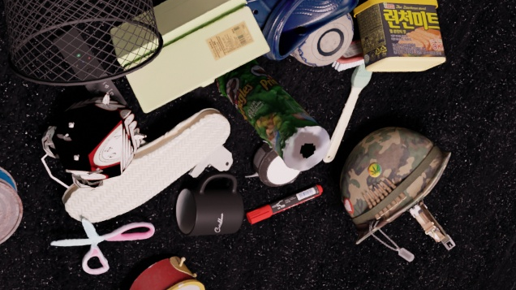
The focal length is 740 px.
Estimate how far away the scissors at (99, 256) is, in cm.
117.4
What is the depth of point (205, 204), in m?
1.173
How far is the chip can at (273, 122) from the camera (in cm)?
106.1
